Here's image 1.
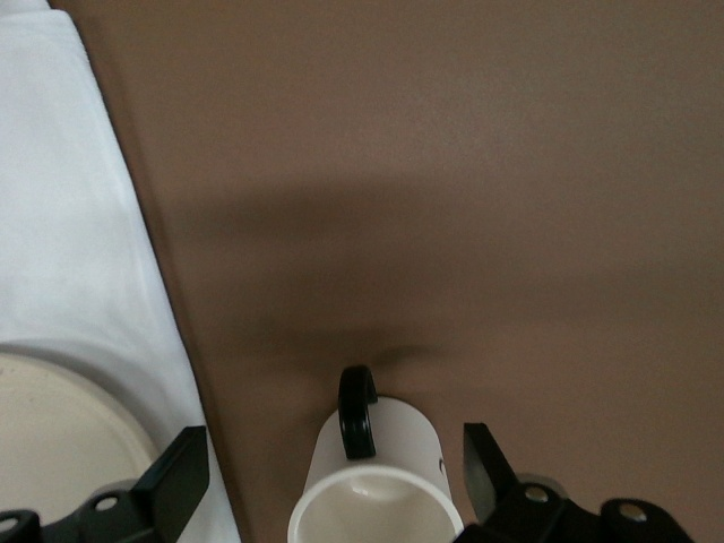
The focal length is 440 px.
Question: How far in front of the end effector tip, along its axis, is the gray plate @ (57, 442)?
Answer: 147 mm

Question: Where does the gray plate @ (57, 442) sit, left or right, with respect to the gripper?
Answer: left

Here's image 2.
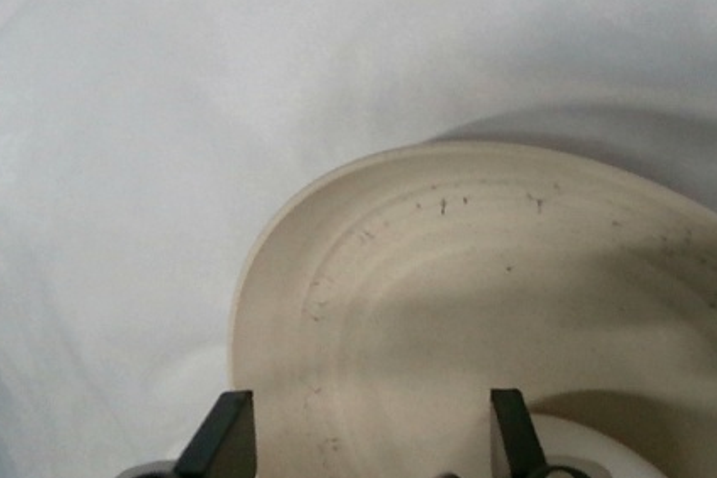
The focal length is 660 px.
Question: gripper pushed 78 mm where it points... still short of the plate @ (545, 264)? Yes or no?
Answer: no

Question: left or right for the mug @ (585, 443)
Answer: right

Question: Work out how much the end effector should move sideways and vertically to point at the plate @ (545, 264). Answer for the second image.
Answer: right: 51 mm, then up: 31 mm

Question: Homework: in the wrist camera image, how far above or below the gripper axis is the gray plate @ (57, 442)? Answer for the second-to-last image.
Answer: down: 82 mm

